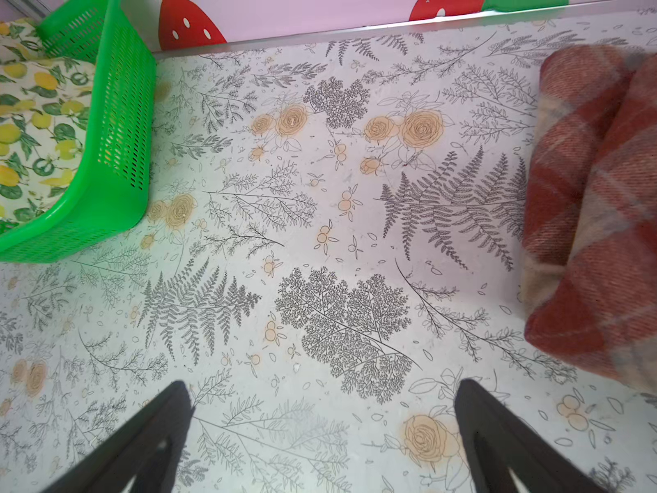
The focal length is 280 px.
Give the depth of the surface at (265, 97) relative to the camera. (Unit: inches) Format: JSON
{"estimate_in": 13.6}
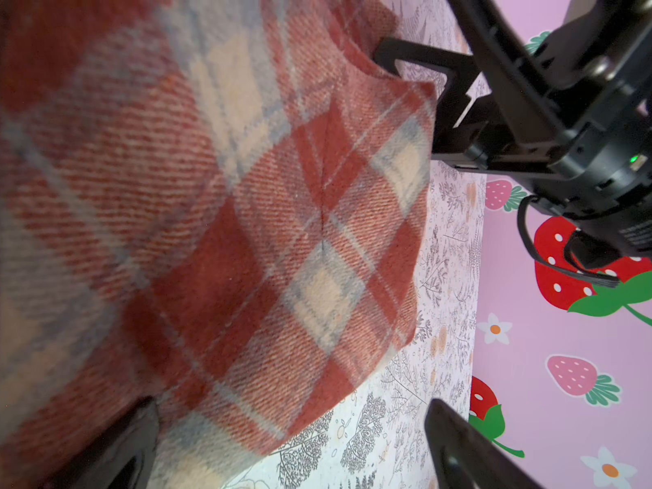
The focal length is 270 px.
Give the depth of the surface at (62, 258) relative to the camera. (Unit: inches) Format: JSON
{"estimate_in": 2.4}
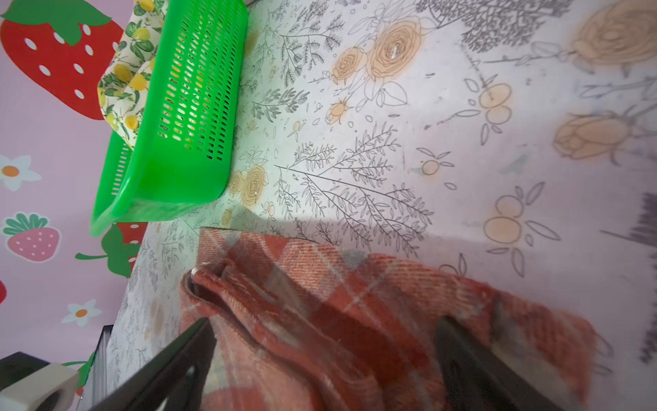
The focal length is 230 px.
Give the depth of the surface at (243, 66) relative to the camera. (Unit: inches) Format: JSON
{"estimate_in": 13.2}
